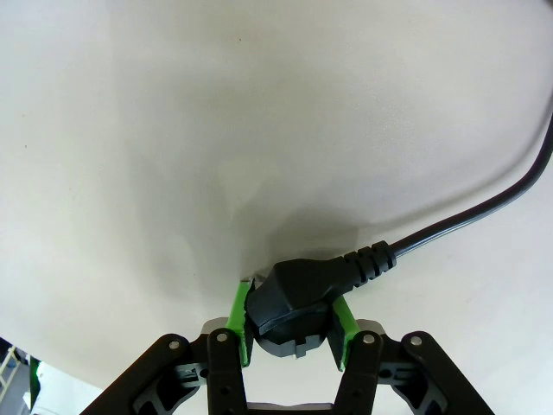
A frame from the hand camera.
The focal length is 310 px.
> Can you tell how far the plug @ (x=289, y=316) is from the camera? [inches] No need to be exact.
about 4 in
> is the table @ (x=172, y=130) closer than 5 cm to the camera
nope
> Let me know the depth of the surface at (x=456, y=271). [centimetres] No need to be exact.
about 15 cm
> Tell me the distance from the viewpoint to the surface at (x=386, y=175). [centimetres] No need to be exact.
about 13 cm
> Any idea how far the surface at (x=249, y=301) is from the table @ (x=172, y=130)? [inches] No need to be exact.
about 3 in
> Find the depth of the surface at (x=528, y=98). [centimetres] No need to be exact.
about 10 cm
